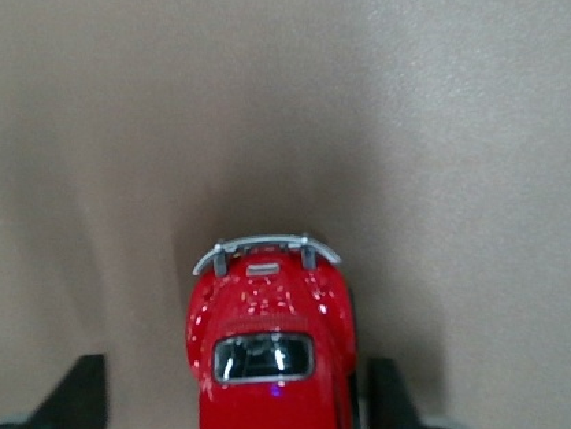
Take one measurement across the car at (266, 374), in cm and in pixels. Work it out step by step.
Actual size ≈ 4.0 cm
Edges: (196, 379), (354, 370)
Size in pixels = √((354 − 196)² + (379 − 370)²) = 158 px
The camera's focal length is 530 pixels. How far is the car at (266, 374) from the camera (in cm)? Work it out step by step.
Depth = focal length × actual size / size in pixels = 530 × 4.0 / 158 = 13.4 cm
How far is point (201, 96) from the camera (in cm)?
15.0
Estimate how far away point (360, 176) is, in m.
0.149
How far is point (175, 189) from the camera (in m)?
0.154
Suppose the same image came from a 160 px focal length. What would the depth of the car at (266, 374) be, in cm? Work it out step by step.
Depth = focal length × actual size / size in pixels = 160 × 4.0 / 158 = 4.1 cm
